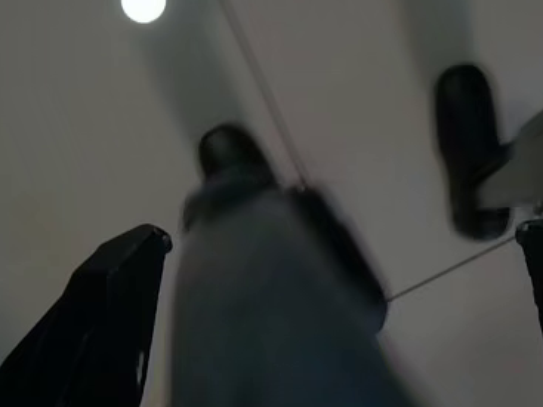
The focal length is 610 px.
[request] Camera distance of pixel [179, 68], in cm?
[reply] Around 59.4cm
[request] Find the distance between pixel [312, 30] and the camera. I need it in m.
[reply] Around 0.603m
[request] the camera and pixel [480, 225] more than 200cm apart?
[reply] Nope
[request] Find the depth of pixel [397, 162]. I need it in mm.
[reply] Around 643mm
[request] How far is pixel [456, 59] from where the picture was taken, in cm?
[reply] Around 63.0cm
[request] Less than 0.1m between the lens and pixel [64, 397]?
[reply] Yep
